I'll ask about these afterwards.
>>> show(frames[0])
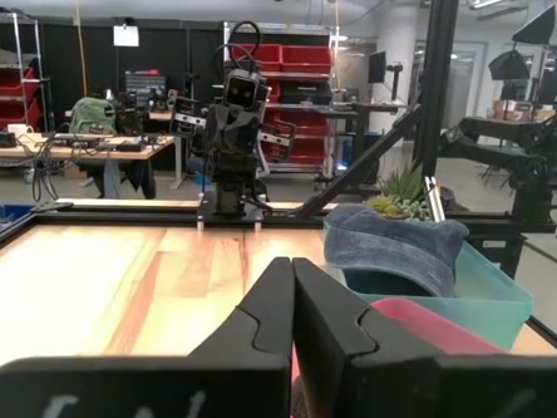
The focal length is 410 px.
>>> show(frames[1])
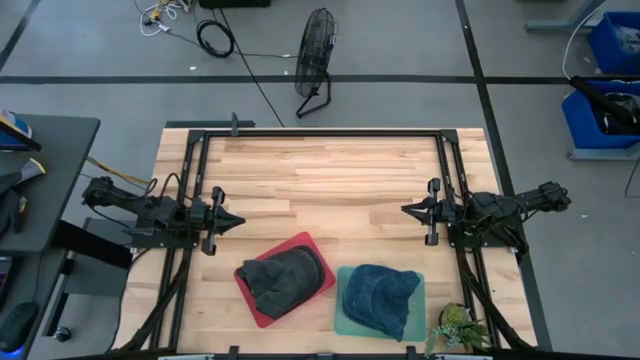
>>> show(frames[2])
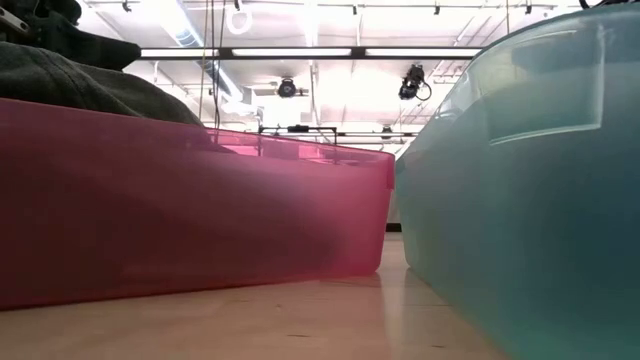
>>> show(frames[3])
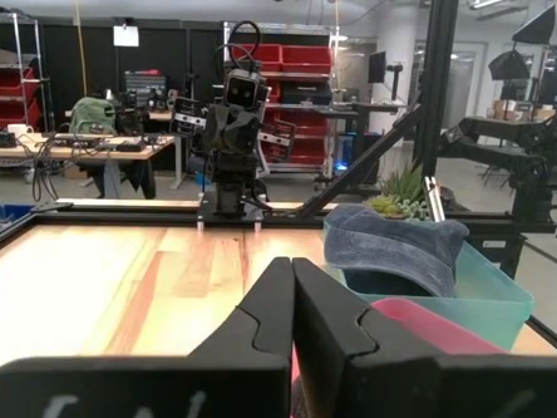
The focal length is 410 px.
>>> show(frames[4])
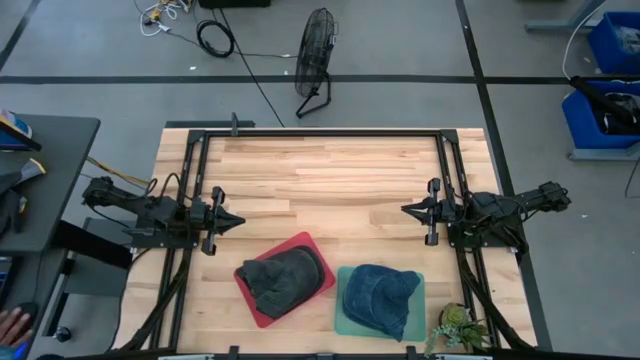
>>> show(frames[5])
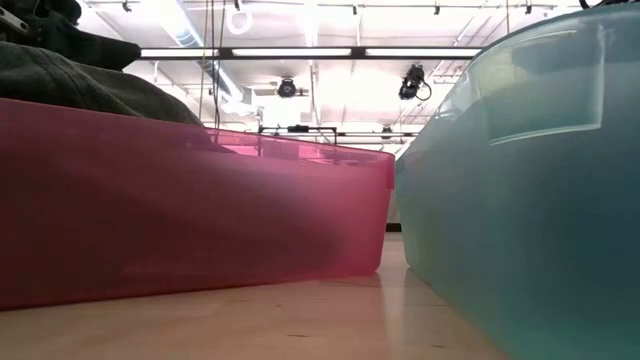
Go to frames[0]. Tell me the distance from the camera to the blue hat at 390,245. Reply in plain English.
The blue hat at 390,245 appears at a camera distance of 48.0cm.
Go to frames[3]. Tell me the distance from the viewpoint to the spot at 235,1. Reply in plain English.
The camera is separated from the spot at 235,1 by 479.0cm.
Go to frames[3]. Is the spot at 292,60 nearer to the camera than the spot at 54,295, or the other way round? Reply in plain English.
In the depth comparison of the spot at 54,295 and the spot at 292,60, the closer one is the spot at 54,295.
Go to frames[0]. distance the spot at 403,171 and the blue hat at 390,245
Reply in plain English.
A straight line from the spot at 403,171 to the blue hat at 390,245 would be 26.0cm long.
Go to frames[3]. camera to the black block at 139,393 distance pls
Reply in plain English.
The scene depth at the black block at 139,393 is 3.4cm.
